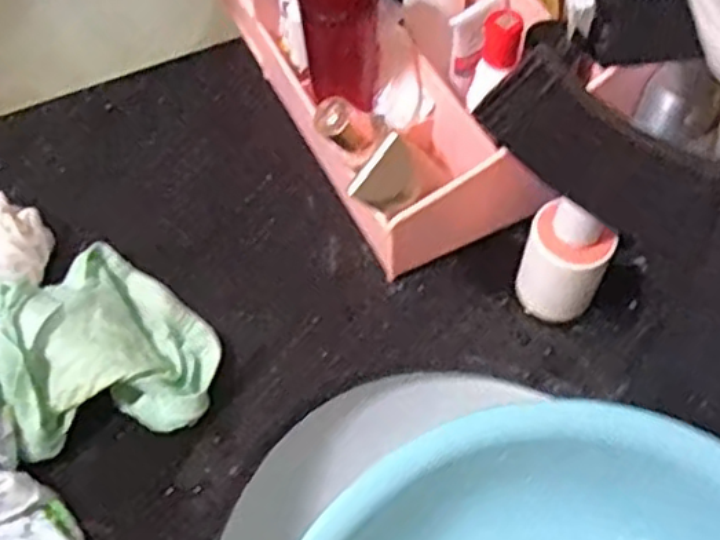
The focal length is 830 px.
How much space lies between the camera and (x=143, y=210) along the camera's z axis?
0.602 m

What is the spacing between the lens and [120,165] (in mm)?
619

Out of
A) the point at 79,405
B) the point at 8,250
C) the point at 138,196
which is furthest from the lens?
the point at 138,196

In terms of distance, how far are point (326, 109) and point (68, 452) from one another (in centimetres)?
24.8

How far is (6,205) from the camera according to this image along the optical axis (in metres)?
0.546

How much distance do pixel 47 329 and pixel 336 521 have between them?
19.6 centimetres

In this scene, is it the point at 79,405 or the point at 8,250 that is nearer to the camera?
the point at 79,405

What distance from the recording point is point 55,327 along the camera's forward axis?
49.0 cm

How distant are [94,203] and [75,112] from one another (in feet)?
0.265

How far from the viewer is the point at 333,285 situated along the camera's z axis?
0.558m

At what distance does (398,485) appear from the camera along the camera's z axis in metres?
0.476

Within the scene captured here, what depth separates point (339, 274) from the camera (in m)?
0.562

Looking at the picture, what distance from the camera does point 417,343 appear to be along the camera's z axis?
0.543 metres

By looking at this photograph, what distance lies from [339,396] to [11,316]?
19.7 centimetres

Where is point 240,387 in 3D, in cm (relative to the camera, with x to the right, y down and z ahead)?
(-7.3, 7.2, 52.0)

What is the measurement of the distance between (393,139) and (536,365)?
0.176m

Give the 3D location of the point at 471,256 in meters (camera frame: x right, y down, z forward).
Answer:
(0.076, -0.009, 0.566)

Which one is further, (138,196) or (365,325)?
(138,196)

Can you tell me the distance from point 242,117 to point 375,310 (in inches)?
7.58

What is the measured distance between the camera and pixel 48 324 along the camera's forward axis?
1.601ft

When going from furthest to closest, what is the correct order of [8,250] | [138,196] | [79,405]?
[138,196] → [8,250] → [79,405]

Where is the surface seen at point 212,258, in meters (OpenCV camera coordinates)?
(-0.102, -0.009, 0.584)

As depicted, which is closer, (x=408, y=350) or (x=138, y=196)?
(x=408, y=350)
